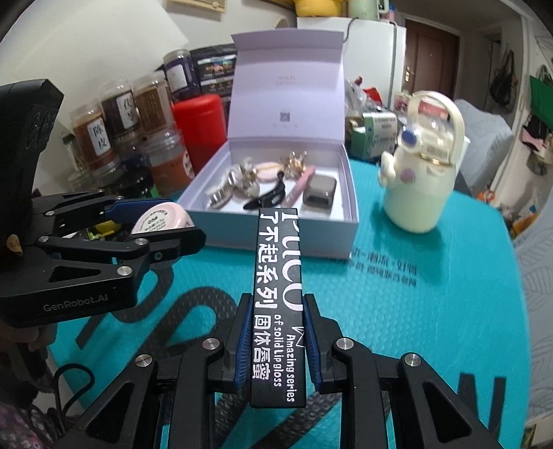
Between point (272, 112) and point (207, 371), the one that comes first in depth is point (207, 371).
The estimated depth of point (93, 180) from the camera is 11.8 inches.
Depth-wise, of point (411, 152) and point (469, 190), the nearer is point (411, 152).
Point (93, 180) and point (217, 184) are 9.4 inches apart.
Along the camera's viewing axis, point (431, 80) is 94.4 inches out.
